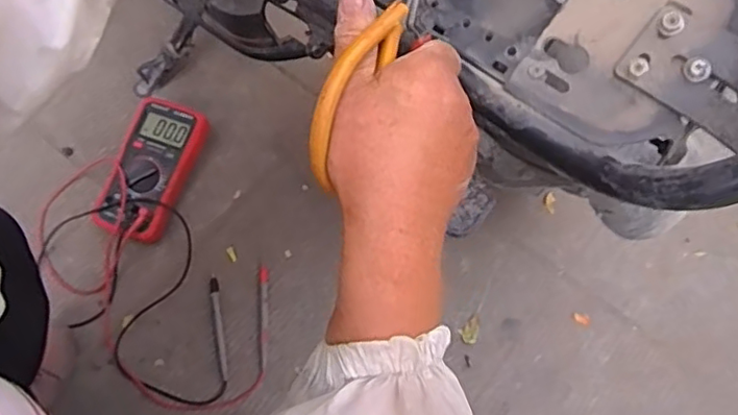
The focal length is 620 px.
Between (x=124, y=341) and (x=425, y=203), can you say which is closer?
(x=425, y=203)

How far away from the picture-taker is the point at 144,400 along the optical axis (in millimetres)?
765

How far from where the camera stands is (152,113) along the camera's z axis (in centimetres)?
83.5

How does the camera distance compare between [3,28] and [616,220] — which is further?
[616,220]

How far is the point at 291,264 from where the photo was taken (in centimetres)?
82.6

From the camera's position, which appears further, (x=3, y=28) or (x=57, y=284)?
(x=57, y=284)

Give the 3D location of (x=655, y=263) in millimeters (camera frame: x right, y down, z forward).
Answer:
(389, 76, 840)

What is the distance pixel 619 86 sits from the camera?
14.28 inches

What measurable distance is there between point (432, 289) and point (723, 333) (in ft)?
2.151

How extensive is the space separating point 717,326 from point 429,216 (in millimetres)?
666

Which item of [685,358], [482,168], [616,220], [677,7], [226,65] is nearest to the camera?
[677,7]

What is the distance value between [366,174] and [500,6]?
8.55 inches

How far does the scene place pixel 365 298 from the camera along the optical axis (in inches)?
11.79

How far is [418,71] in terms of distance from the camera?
12.59 inches

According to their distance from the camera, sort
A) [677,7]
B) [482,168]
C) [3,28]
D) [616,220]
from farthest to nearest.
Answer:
1. [482,168]
2. [616,220]
3. [677,7]
4. [3,28]

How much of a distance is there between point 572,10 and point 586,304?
20.72 inches

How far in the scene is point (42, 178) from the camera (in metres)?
0.859

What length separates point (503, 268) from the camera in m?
0.829

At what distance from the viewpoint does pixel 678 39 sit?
1.165ft

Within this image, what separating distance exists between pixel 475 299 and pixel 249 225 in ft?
1.048

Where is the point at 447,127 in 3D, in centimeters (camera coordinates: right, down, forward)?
(4.1, -4.1, 32.0)

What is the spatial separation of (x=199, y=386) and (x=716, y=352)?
65.8 cm

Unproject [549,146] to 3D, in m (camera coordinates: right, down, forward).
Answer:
(0.108, -0.036, 0.369)
